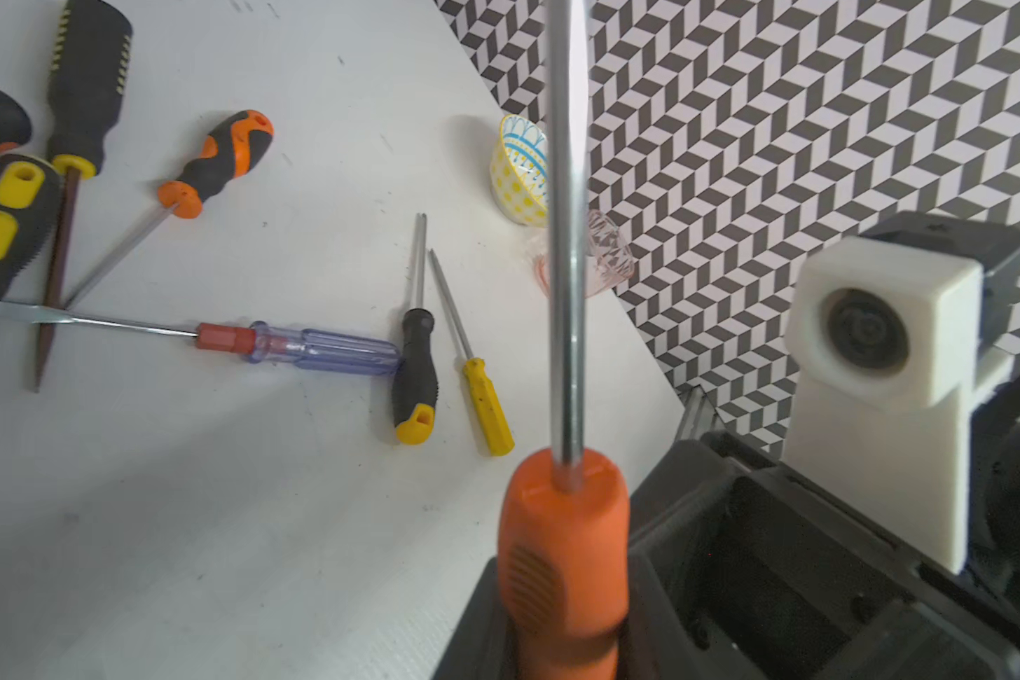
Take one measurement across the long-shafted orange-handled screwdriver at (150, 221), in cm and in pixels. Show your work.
Real size ≈ 13.0 cm
Endpoints: (76, 288), (267, 118)
Size in pixels = √((267 - 76)² + (288 - 118)²) = 256 px
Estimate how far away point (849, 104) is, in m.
0.50
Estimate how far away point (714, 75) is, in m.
0.55
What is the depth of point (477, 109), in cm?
56.4
